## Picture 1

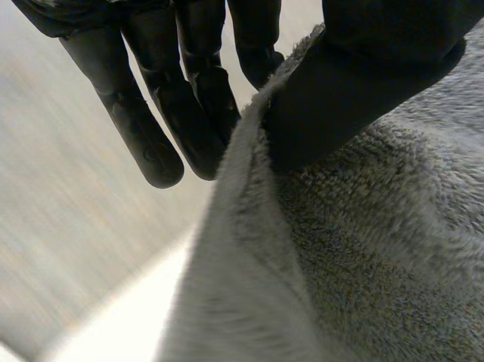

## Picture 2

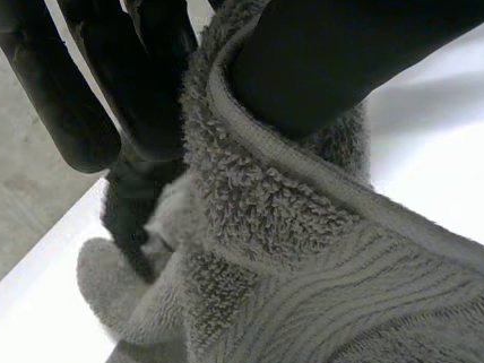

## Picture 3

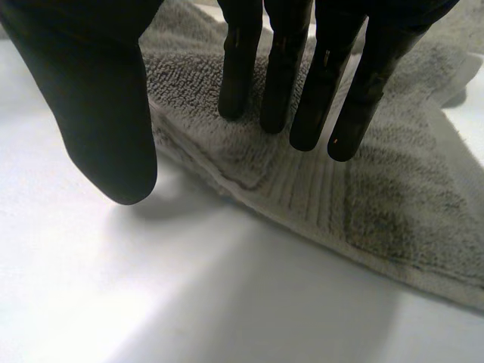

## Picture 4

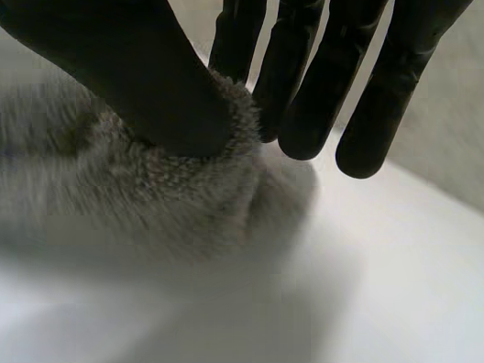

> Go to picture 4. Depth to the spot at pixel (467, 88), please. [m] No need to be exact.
about 0.51 m
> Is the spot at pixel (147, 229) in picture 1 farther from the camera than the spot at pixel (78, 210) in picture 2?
no
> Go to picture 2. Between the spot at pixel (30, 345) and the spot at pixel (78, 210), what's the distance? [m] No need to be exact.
about 0.31 m
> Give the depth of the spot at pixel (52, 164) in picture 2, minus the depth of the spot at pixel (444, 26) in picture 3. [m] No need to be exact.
0.30 m
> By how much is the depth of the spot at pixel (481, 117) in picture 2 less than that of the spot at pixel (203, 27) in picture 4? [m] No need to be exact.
0.24 m
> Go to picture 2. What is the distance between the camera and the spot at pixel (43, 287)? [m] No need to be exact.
about 0.65 m
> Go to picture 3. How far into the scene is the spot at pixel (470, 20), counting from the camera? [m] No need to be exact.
about 0.51 m
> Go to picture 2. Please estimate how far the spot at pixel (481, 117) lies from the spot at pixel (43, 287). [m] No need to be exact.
about 0.62 m
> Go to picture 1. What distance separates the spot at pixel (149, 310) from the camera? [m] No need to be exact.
about 0.51 m
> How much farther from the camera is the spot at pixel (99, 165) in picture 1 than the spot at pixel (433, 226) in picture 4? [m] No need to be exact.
0.08 m
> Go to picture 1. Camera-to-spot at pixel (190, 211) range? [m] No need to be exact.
about 0.59 m
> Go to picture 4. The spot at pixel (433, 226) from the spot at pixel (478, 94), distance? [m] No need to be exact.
about 0.21 m
